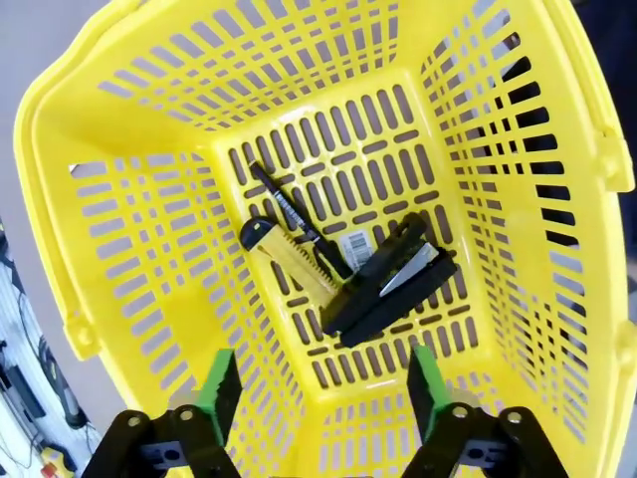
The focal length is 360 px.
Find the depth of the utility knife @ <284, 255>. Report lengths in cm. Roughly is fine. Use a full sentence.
The distance from the camera to the utility knife @ <284, 255> comes out to 30 cm.
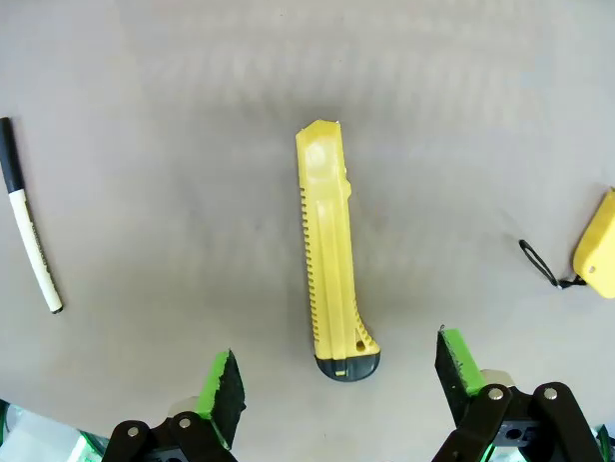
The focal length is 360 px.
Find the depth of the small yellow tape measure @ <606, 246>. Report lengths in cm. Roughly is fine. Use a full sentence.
The distance from the camera to the small yellow tape measure @ <606, 246> comes out to 17 cm.
